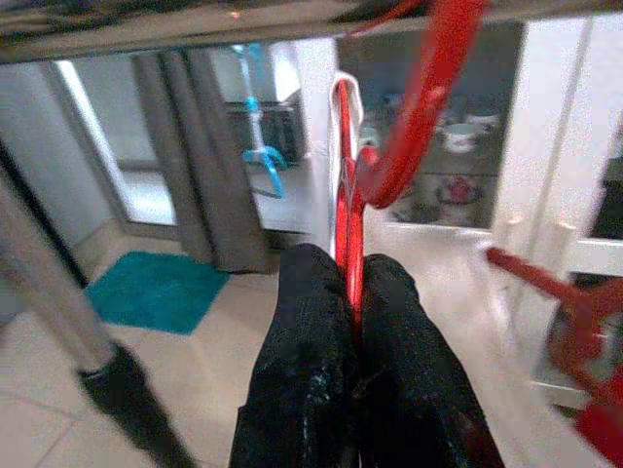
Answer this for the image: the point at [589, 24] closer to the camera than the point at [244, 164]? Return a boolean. true
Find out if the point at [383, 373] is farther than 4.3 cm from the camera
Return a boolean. true
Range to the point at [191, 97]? It's roughly 92.5 cm from the lens.
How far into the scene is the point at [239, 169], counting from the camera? Its depth is about 102.2 cm.
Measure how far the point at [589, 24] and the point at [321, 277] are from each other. About 52.1 cm, straight-line.
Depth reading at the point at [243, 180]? That's 103.8 cm.
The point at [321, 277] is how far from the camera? That's 7.8 cm.
